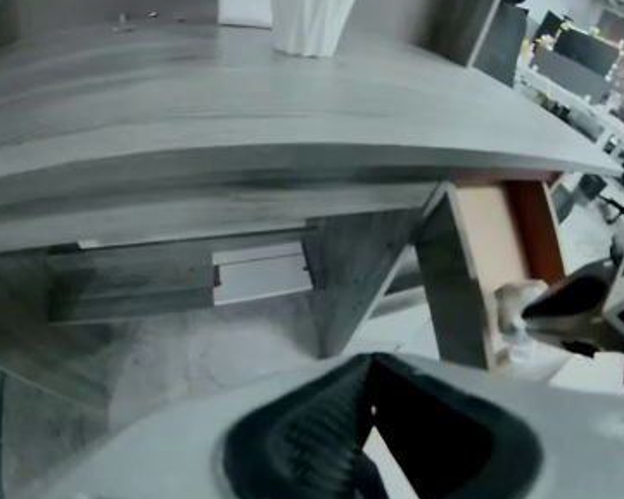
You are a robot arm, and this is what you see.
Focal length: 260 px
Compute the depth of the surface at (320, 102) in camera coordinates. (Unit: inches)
4.7
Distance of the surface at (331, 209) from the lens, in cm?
18.9
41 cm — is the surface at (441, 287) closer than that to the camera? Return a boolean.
true
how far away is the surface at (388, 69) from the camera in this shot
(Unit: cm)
19.3
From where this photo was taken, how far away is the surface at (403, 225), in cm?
25.8
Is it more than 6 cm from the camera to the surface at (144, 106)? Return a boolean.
true
